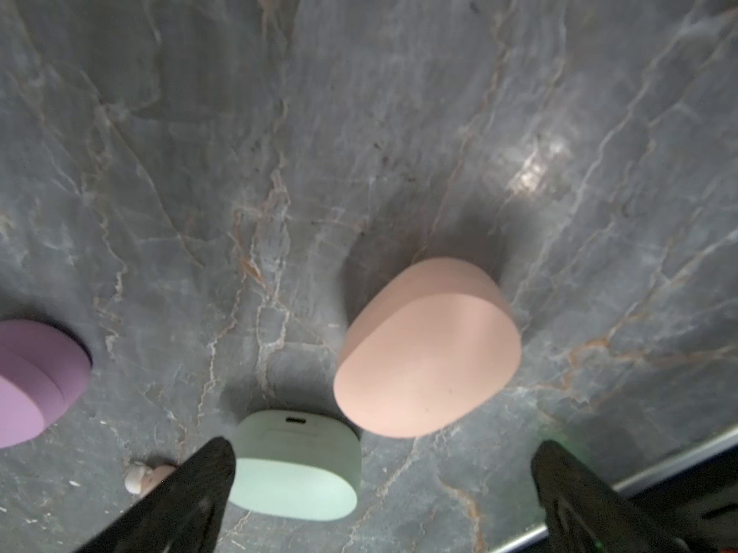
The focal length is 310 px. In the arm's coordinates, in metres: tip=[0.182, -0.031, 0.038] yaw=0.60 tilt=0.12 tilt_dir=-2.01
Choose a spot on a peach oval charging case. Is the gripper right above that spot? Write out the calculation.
Peach oval charging case: pixel (430, 354)
Going straight down, the gripper lands at: (385, 431)
Gap right in the picture ≈ 0.012 m
Gap up in the picture ≈ 0.033 m
Picture right, in the arm's axes = (cos(yaw), sin(yaw)) = (cos(0.60), sin(0.60)) = (0.825, 0.565)
Picture up, in the arm's axes = (-sin(yaw), cos(yaw)) = (-0.565, 0.825)
Move = gap right · picture right + gap up · picture up = 0.012 · (0.825, 0.565) + 0.033 · (-0.565, 0.825) = (-0.009, 0.034) m
New position = tip + move = (0.182, -0.031) + (-0.009, 0.034) = (0.173, 0.003) m
Length of the move = √((-0.009)² + 0.034²) = 0.035 m
Lined up (within 0.02 m)? 0.035 ≥ 0.02, so no
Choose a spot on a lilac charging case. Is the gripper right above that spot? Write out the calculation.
Lilac charging case: pixel (24, 363)
Going straight down, the gripper lands at: (385, 431)
Gap right in the picture ≈ -0.127 m
Gap up in the picture ≈ 0.013 m
Picture right, in the arm's axes = (cos(yaw), sin(yaw)) = (cos(0.60), sin(0.60)) = (0.825, 0.565)
Picture up, in the arm's axes = (-sin(yaw), cos(yaw)) = (-0.565, 0.825)
Move = gap right · picture right + gap up · picture up = -0.127 · (0.825, 0.565) + 0.013 · (-0.565, 0.825) = (-0.112, -0.061) m
New position = tip + move = (0.182, -0.031) + (-0.112, -0.061) = (0.070, -0.092) m
Length of the move = √((-0.112)² + (-0.061)²) = 0.128 m
Lined up (within 0.02 m)? 0.128 ≥ 0.02, so no
